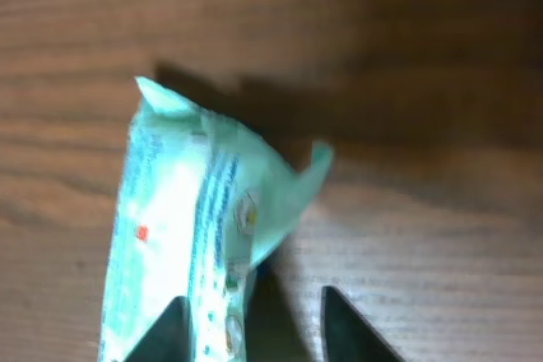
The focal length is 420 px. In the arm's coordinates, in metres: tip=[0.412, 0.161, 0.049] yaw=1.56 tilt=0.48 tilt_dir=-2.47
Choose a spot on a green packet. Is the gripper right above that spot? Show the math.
Green packet: at (216, 198)
Where the gripper would land: (293, 265)
Error right in the picture ≈ -0.010 m
Error up in the picture ≈ 0.029 m
Picture right, in the arm's axes = (cos(yaw), sin(yaw)) = (cos(1.56), sin(1.56)) = (0.011, 1.000)
Picture up, in the arm's axes = (-sin(yaw), cos(yaw)) = (-1.000, 0.011)
Move = error right × picture right + error up × picture up = -0.010 × (0.011, 1.000) + 0.029 × (-1.000, 0.011) = (-0.029, -0.010) m
Goal = tip + move = (0.412, 0.161) + (-0.029, -0.010) = (0.383, 0.151) m
Distance to move = √((-0.029)² + (-0.010)²) = 0.031 m
Lined up (within 0.02 m)? 0.031 ≥ 0.02, so no
